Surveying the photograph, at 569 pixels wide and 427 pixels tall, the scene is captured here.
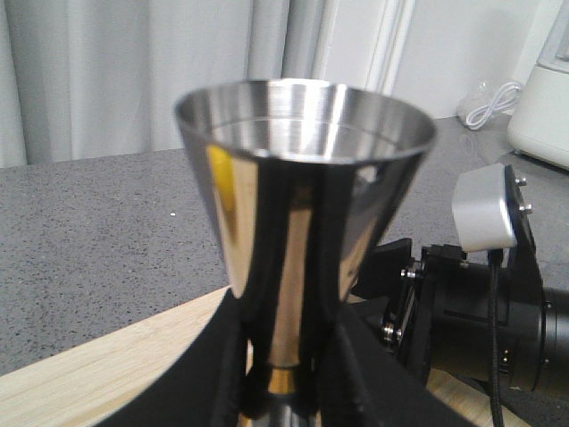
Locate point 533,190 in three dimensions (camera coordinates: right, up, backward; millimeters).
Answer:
(383, 35, -681)

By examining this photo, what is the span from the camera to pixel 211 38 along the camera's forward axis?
1.895ft

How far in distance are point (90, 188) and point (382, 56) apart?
54.2cm

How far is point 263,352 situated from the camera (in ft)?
0.296

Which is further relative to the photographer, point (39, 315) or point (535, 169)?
point (535, 169)

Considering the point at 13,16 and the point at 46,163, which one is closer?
the point at 13,16

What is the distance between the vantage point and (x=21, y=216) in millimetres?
413

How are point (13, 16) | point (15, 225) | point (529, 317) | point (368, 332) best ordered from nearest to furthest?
1. point (368, 332)
2. point (529, 317)
3. point (15, 225)
4. point (13, 16)

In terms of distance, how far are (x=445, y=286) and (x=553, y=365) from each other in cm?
6.0

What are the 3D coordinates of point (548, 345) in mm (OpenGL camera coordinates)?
(127, -63, -216)

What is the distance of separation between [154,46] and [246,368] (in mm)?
561

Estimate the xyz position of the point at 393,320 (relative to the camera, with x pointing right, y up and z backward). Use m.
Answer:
(0.057, -0.056, -0.233)

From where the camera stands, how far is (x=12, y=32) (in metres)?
0.451

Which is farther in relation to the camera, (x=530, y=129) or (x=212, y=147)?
(x=530, y=129)

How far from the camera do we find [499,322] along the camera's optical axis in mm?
222

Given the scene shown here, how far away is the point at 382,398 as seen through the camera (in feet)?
0.227

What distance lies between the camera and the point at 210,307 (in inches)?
12.52

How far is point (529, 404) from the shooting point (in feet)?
1.016

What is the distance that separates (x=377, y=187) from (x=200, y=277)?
0.327 m

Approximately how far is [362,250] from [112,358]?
23.6cm

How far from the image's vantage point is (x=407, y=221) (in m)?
0.528

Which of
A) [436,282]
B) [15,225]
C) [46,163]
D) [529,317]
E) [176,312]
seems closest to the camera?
[529,317]

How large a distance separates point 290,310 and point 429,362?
0.162 meters
